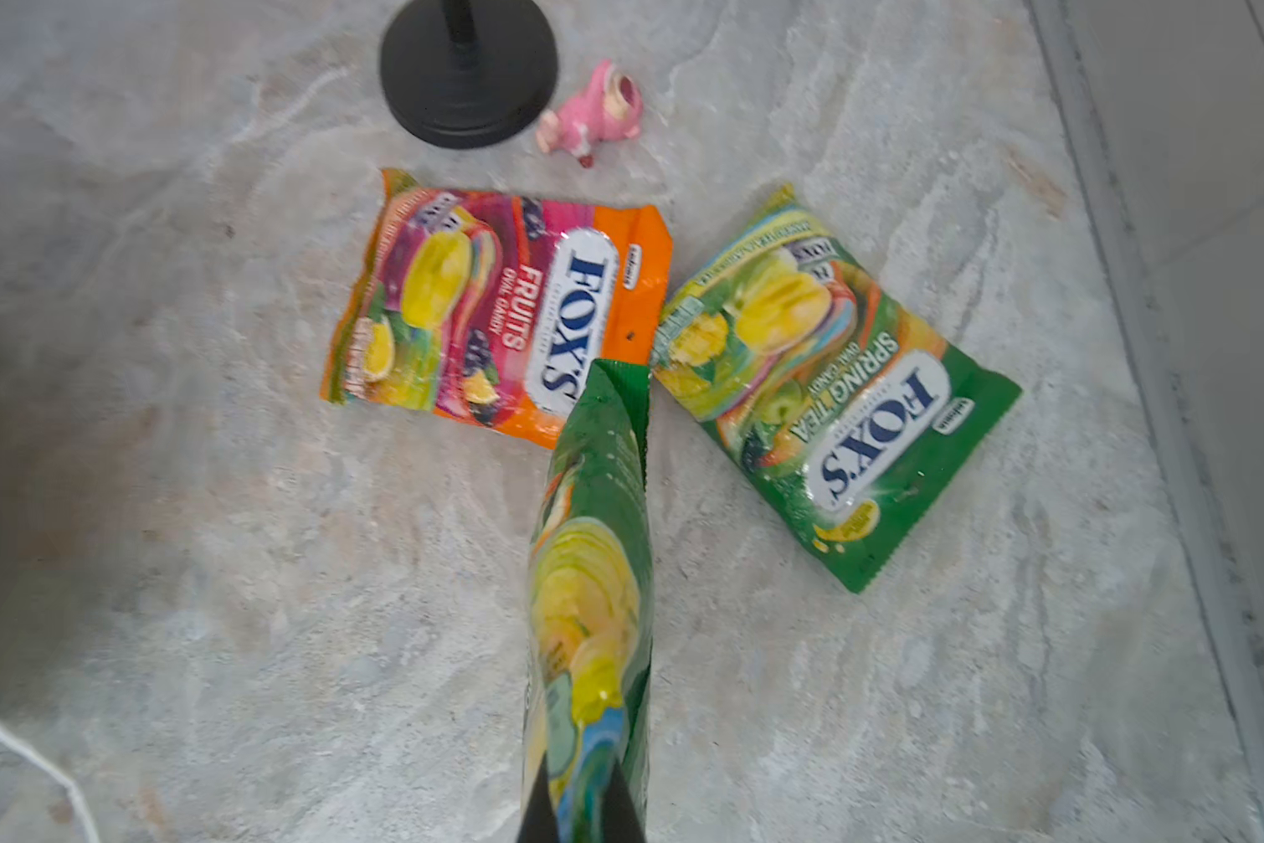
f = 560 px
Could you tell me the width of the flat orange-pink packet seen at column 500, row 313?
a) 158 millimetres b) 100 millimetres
a
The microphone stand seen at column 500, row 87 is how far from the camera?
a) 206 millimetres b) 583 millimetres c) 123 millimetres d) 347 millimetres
d
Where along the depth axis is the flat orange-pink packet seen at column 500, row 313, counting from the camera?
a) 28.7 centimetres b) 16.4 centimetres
a
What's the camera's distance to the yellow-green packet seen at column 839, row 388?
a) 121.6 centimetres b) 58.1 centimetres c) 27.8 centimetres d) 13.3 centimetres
c
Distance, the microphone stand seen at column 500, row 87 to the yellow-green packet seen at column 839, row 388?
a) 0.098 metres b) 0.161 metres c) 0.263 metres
c
